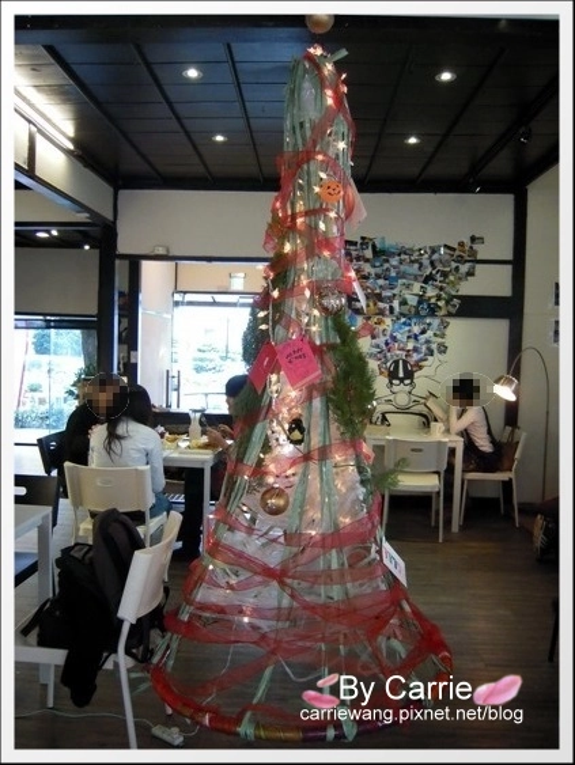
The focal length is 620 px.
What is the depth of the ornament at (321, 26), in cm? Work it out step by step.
Opposite edges: (305, 22), (334, 22)
True span: about 12.2 cm
Apparent span = 334 - 305 = 29 px
Distance from the camera = focal length * true span / apparent span = 620 * 12.2 / 29 = 260.8 cm
